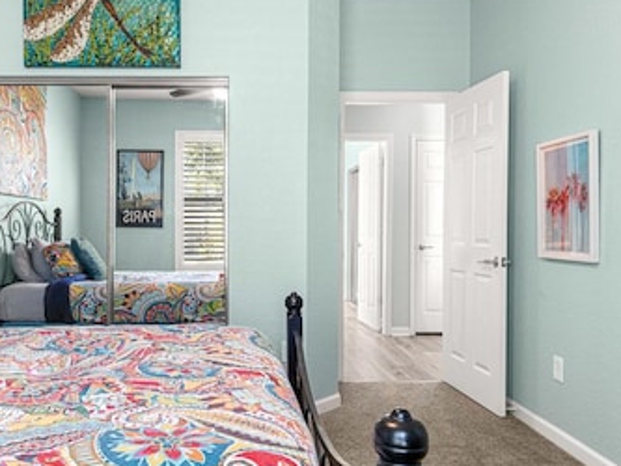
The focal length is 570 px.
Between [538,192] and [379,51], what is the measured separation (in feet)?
5.37

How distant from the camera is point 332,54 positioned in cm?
373

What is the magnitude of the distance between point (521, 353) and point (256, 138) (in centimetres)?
208

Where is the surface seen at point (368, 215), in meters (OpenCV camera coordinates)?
(0.67, -0.22, 7.10)

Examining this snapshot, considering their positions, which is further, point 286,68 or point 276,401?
point 286,68

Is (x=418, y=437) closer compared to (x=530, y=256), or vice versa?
(x=418, y=437)

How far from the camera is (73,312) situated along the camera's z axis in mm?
3353

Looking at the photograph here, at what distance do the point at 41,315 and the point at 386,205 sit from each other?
397 cm

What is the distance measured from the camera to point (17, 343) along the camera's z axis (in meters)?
2.09

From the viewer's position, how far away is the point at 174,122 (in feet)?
11.4

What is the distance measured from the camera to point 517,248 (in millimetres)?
3761

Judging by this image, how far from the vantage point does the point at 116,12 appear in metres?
3.34

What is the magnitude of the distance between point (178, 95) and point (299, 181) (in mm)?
916

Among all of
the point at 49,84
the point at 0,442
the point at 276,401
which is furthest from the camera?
the point at 49,84

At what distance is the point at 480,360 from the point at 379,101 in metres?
1.97

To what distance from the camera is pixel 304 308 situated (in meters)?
3.59

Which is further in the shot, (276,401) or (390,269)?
(390,269)

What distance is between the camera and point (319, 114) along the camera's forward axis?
3609mm

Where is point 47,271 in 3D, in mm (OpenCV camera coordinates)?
(-1621, 236, 3370)

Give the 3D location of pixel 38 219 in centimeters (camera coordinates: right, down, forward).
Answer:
(-170, -9, 340)

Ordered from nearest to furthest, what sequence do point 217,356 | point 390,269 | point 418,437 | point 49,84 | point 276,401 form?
point 418,437
point 276,401
point 217,356
point 49,84
point 390,269

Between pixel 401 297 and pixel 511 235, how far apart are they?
8.77 ft

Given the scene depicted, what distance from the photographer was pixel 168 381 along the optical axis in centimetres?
158
